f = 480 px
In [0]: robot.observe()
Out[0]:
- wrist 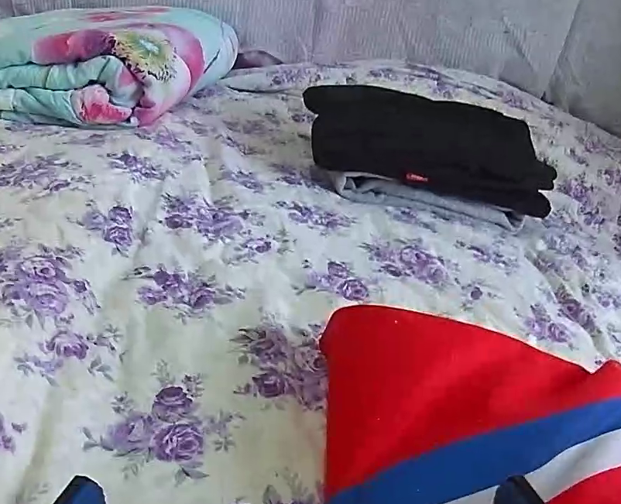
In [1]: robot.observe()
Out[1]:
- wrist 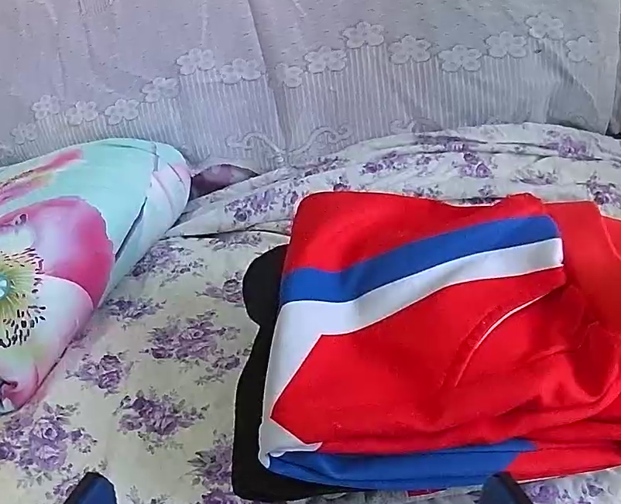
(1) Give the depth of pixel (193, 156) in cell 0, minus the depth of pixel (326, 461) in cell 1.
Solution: 0.254 m
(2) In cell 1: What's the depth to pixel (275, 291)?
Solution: roughly 0.308 m
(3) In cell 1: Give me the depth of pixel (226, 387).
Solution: roughly 0.336 m
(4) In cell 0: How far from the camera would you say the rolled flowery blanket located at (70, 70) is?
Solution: roughly 0.457 m
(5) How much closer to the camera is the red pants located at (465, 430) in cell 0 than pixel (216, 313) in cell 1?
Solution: 0.271 m
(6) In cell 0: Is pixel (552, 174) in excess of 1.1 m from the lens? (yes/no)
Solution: no
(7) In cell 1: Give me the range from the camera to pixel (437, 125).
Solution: roughly 0.575 m
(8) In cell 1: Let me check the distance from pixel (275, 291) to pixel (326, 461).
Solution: roughly 0.130 m
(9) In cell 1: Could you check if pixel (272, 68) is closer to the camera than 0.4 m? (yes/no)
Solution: no
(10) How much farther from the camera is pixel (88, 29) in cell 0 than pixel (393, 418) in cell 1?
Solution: 0.268 m
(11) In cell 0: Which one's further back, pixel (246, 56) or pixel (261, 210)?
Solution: pixel (246, 56)
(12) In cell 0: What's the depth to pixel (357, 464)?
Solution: roughly 0.149 m
